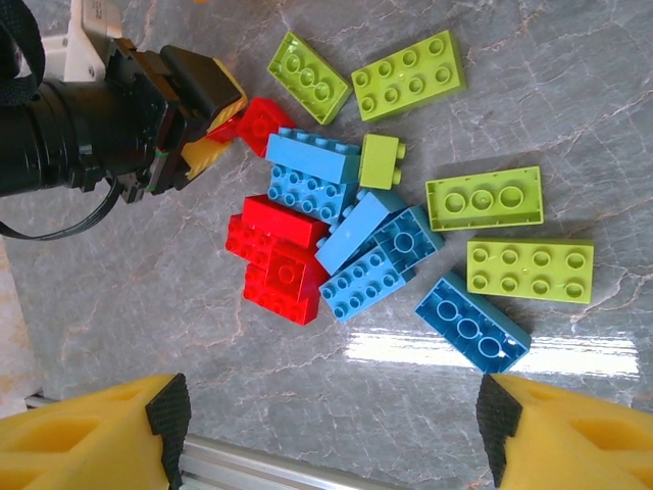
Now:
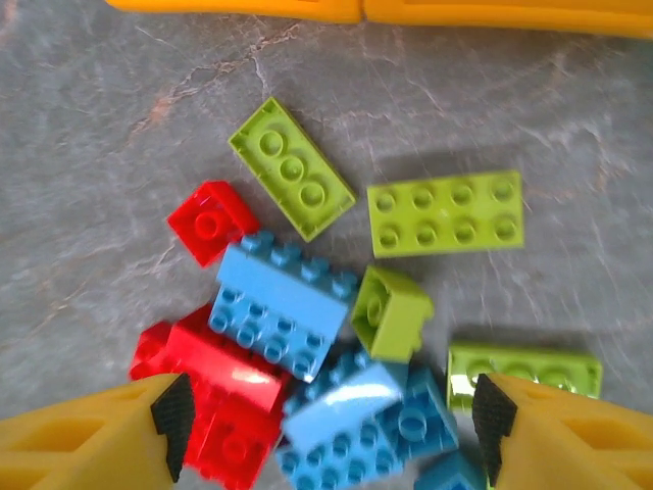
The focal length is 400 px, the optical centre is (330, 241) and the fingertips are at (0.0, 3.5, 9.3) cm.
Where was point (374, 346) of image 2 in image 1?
[362, 177]
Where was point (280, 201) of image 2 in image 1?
[302, 101]
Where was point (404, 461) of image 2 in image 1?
[404, 275]
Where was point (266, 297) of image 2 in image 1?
[295, 162]
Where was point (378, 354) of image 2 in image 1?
[367, 185]
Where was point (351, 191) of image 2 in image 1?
[346, 82]
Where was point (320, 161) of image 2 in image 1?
[324, 67]
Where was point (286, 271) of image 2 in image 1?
[306, 142]
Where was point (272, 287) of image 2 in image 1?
[298, 154]
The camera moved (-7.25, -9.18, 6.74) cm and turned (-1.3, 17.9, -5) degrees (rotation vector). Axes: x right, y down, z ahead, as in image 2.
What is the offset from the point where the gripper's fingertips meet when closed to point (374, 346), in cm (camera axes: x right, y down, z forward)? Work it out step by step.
Same point in image 1: (362, 177)
Lens distortion: small
Without the rotation = (362, 177) rotated by (1.3, -17.9, 5) degrees = (241, 164)
Shift in y = 164 − 346 = -182 px
Pixels from centre = 164 − 241 = -77 px
Depth = (focal length × move down − pixels from centre × move ahead) / shift = (400 × (-9.18) − (-77) × 6.74) / (-182) = (-3672 − (-518.98)) / (-182) = -3153.02 / (-182) = 17.3 cm
Right of the camera = (x − centre x) × depth / focal length = (374 − 330) × 17.3 / 400 = 1.9 cm
Down from the camera = (y − centre y) × depth / focal length = (346 − 241) × 17.3 / 400 = 4.5 cm
From the fingertips = (right, down, depth) − fingertips = (1.9, 4.5, 17.3) − (0.0, 3.5, 9.3) = (1.9, 1.0, 8.0) cm
If I closed now, would that point be between the fingertips? no
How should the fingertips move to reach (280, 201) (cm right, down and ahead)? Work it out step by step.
Same point in image 1: (302, 101)
Lens distortion: small
Without the rotation = (302, 101) rotated by (1.3, -17.9, 5) degrees = (183, 73)
Shift in y = 73 − 201 = -128 px
Pixels from centre = 73 − 241 = -168 px
Depth = (focal length × move down − pixels from centre × move ahead) / shift = (400 × (-9.18) − (-168) × 6.74) / (-128) = (-3672 − (-1132.32)) / (-128) = -2539.68 / (-128) = 19.8 cm
Right of the camera = (x − centre x) × depth / focal length = (280 − 330) × 19.8 / 400 = -2.5 cm
Down from the camera = (y − centre y) × depth / focal length = (201 − 241) × 19.8 / 400 = -2.0 cm
From the fingertips = (right, down, depth) − fingertips = (-2.5, -2.0, 19.8) − (0.0, 3.5, 9.3) = (-2.5, -5.5, 10.5) cm
If I closed now, would that point be between the fingertips? no
